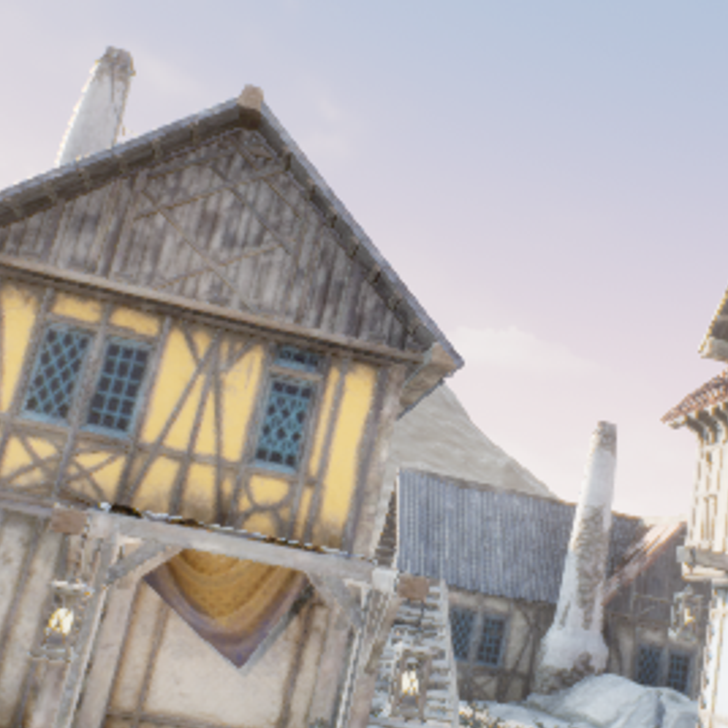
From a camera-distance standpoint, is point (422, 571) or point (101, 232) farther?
point (422, 571)

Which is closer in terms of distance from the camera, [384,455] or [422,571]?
[384,455]

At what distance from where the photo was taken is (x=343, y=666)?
11637mm

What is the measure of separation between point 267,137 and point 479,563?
1470 centimetres

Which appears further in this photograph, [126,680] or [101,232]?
[101,232]

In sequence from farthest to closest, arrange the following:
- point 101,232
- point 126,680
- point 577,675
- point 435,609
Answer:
point 577,675
point 435,609
point 101,232
point 126,680

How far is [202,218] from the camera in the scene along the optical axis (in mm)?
12318

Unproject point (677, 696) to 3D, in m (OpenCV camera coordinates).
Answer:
(7.44, 7.88, 19.80)

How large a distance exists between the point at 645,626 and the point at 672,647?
969mm

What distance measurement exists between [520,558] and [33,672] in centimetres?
1543

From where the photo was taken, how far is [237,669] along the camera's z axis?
37.5ft

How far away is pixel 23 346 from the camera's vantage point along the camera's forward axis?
469 inches

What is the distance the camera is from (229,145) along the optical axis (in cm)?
1259

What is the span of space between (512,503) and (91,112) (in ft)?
50.8

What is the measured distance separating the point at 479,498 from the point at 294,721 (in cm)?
1474

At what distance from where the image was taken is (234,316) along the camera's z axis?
12046mm

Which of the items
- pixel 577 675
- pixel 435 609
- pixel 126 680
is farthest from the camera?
pixel 577 675

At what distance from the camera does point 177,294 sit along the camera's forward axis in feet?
39.5

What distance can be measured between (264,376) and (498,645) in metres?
13.9

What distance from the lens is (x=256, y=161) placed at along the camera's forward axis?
41.3 feet

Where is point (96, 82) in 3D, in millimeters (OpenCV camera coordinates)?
(-5278, -5601, 18049)

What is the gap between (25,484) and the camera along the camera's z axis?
1154 cm

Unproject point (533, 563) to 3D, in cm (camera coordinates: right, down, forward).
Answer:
(481, 562, 2388)
